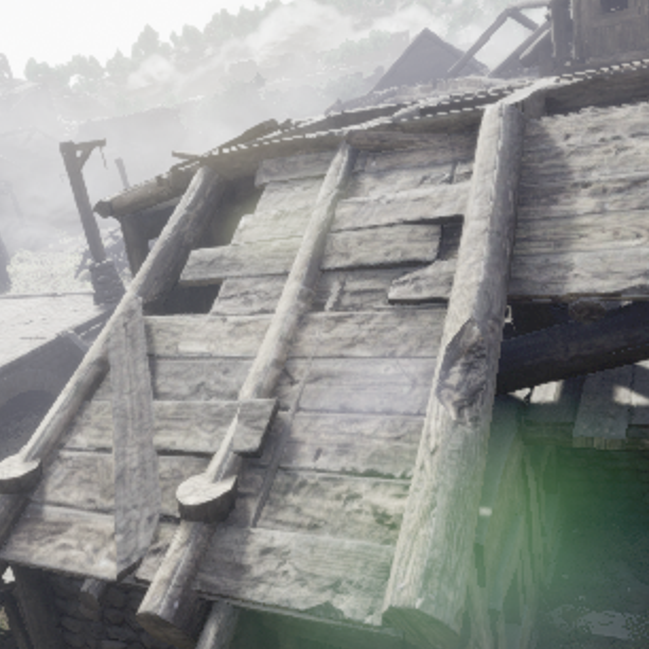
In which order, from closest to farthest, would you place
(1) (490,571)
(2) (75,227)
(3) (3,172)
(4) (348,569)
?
(4) (348,569)
(1) (490,571)
(3) (3,172)
(2) (75,227)

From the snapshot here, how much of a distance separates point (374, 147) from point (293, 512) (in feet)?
16.8

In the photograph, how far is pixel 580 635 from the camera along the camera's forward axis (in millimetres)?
7890

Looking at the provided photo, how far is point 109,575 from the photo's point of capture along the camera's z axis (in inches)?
243

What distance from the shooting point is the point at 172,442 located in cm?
687

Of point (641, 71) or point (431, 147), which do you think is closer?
point (431, 147)

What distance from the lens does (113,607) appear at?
7.28 metres

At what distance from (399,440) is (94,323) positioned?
14767 millimetres

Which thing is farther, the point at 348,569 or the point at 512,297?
the point at 512,297

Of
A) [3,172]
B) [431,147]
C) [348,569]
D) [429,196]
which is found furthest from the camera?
[3,172]

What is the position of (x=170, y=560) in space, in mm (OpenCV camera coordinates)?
(-1304, 1994, 5836)

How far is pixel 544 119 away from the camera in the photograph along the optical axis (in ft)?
26.6

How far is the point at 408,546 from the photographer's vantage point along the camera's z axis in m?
4.98

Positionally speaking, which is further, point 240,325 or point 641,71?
point 641,71

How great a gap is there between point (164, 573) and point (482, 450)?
284 centimetres

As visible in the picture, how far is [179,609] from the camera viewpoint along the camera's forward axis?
5.59 meters

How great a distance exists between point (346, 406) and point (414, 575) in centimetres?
194

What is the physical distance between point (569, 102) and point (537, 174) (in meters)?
3.41

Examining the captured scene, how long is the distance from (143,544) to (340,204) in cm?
453

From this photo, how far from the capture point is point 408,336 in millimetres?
6689

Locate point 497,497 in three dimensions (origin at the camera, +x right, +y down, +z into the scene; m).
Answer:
(1.54, 1.53, 6.12)

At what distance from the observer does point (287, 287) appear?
7.78m

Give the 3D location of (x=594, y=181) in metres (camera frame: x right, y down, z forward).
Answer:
(2.86, -1.53, 7.13)
